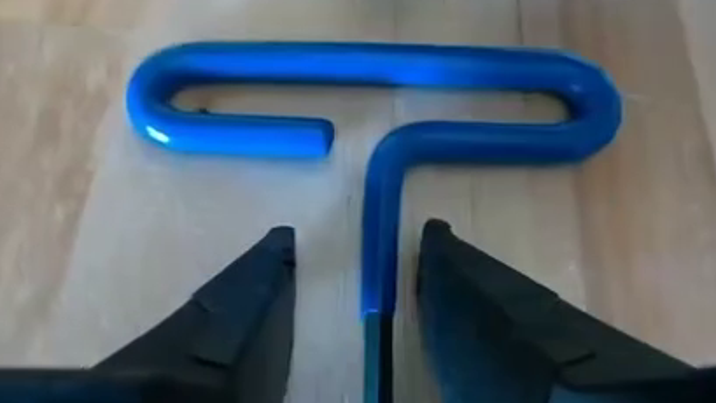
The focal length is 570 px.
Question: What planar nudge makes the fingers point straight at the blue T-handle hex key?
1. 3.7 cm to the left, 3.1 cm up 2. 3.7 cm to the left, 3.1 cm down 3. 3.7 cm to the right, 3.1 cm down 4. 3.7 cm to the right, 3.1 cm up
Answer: 1. 3.7 cm to the left, 3.1 cm up

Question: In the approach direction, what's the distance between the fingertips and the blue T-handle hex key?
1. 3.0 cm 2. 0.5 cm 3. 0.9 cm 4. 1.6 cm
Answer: 1. 3.0 cm

